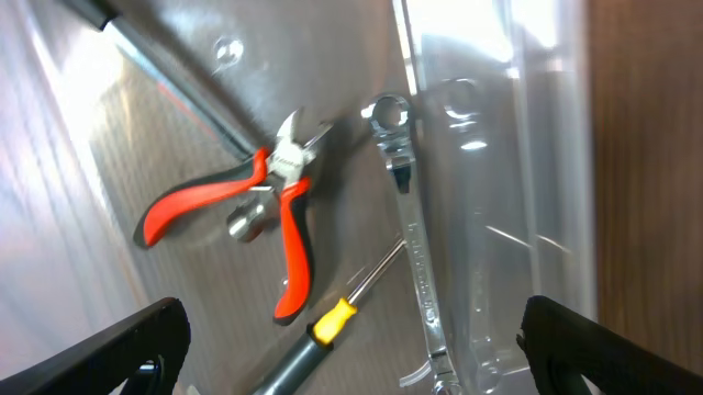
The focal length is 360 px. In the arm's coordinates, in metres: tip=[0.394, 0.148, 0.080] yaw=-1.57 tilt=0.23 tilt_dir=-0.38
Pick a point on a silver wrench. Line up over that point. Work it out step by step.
Silver wrench: pixel (391, 132)
Spot straight below the gripper: (334, 225)
Gap right in the image ≈ 0.027 m
Gap up in the image ≈ 0.047 m
Image right, in the arm's axes = (cos(yaw), sin(yaw)) = (cos(-1.57), sin(-1.57)) = (0.001, -1.000)
Image up, in the arm's axes = (-sin(yaw), cos(yaw)) = (1.000, 0.001)
Move = gap right × image right + gap up × image up = 0.027 × (0.001, -1.000) + 0.047 × (1.000, 0.001) = (0.047, -0.027) m
New position = tip + move = (0.394, 0.148) + (0.047, -0.027) = (0.441, 0.121) m
Length of the move = √(0.047² + (-0.027)²) = 0.054 m
Lined up before the move (within 0.02 m)? 0.054 ≥ 0.02, so no
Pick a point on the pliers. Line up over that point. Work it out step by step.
Pliers: pixel (271, 169)
Spot straight below the gripper: (334, 225)
Gap right in the image ≈ -0.029 m
Gap up in the image ≈ 0.030 m
Image right, in the arm's axes = (cos(yaw), sin(yaw)) = (cos(-1.57), sin(-1.57)) = (0.001, -1.000)
Image up, in the arm's axes = (-sin(yaw), cos(yaw)) = (1.000, 0.001)
Move = gap right × image right + gap up × image up = -0.029 × (0.001, -1.000) + 0.030 × (1.000, 0.001) = (0.030, 0.029) m
New position = tip + move = (0.394, 0.148) + (0.030, 0.029) = (0.424, 0.177) m
Length of the move = √(0.030² + 0.029²) = 0.042 m
Lined up before the move (within 0.02 m)? 0.042 ≥ 0.02, so no
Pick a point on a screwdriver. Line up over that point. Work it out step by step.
Screwdriver: pixel (313, 346)
Spot straight below the gripper: (334, 225)
Gap right in the image ≈ -0.012 m
Gap up in the image ≈ -0.066 m
Image right, in the arm's axes = (cos(yaw), sin(yaw)) = (cos(-1.57), sin(-1.57)) = (0.001, -1.000)
Image up, in the arm's axes = (-sin(yaw), cos(yaw)) = (1.000, 0.001)
Move = gap right × image right + gap up × image up = -0.012 × (0.001, -1.000) + (-0.066) × (1.000, 0.001) = (-0.066, 0.012) m
New position = tip + move = (0.394, 0.148) + (-0.066, 0.012) = (0.328, 0.160) m
Length of the move = √((-0.066)² + 0.012²) = 0.067 m
Lined up before the move (within 0.02 m)? 0.067 ≥ 0.02, so no
